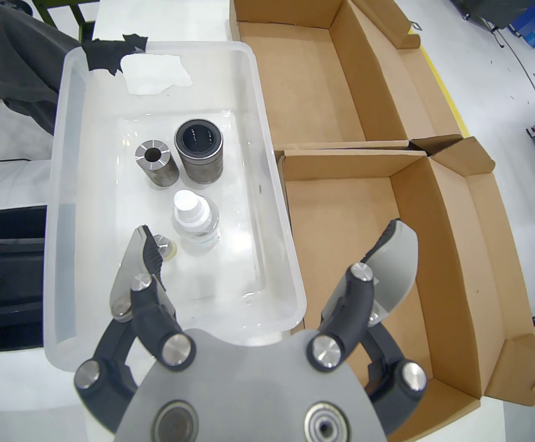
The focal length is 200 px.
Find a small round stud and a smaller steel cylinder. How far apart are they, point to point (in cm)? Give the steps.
Small round stud: at (166, 248), depth: about 21.2 cm
Smaller steel cylinder: at (156, 165), depth: about 21.9 cm
Difference across the image: about 9.2 cm
Depth difference = 21.9 - 21.2 = 0.7 cm
Total distance = sqrt(difference across the image^2 + depth difference^2) = sqrt(9.2^2 + 0.7^2) = 9.2 cm
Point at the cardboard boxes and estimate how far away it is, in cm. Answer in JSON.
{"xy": [335, 196], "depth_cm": 29.8}
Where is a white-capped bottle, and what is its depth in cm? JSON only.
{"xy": [194, 221], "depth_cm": 14.4}
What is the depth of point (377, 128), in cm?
30.8
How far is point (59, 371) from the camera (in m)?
0.21
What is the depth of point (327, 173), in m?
0.28
